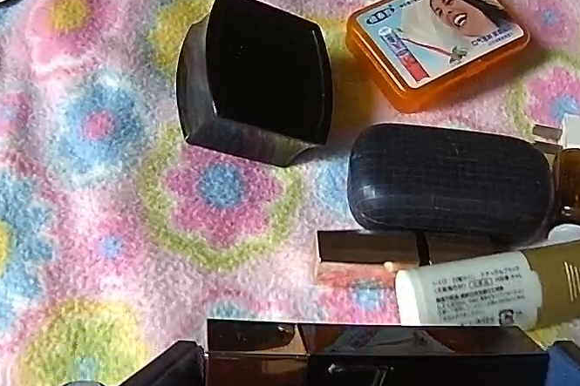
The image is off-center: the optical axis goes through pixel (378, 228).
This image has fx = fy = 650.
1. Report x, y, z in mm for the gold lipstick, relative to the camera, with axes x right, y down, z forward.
(-5, 18, 241)
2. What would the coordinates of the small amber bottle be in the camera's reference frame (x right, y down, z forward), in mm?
(88, -8, 283)
